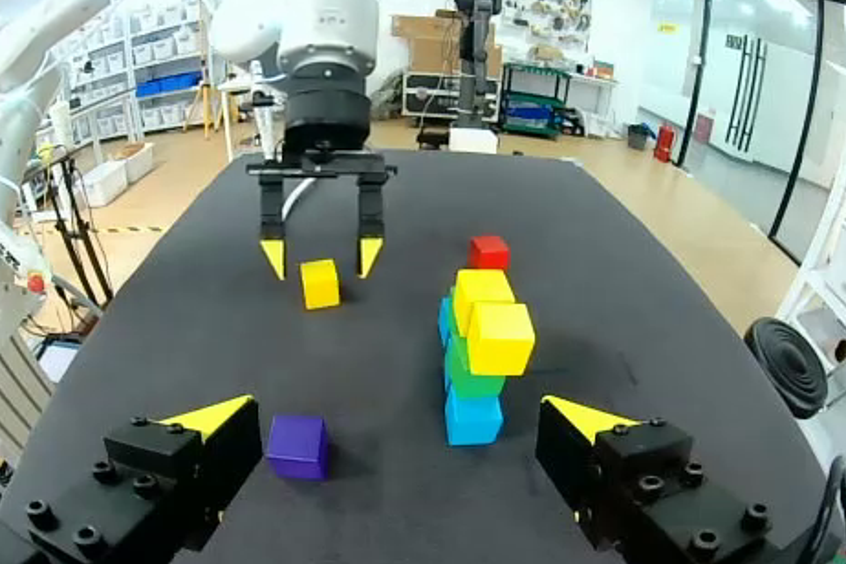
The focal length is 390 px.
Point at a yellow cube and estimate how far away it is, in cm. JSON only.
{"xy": [500, 343], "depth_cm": 19.2}
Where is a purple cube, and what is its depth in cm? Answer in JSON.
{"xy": [297, 445], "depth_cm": 19.3}
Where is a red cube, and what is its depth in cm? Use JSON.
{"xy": [488, 251], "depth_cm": 37.7}
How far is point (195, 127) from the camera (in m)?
3.847
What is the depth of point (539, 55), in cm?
388.1
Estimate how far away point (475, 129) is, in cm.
258.8
